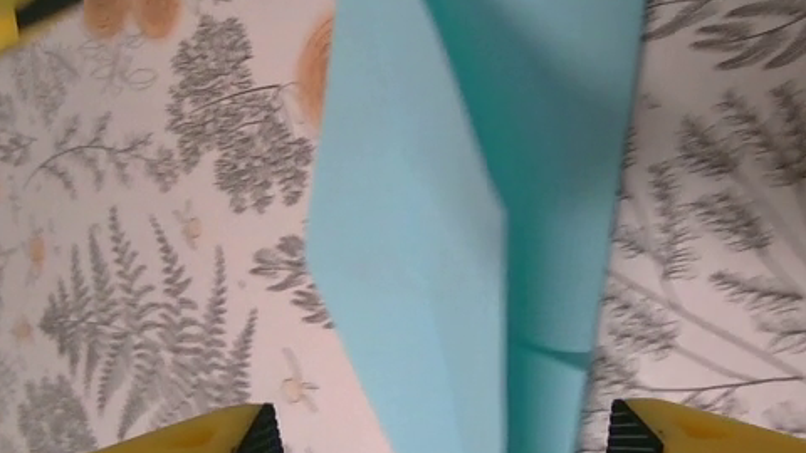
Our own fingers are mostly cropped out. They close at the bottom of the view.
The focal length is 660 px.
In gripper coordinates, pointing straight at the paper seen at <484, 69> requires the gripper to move up.
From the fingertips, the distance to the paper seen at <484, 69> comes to 10.3 centimeters.
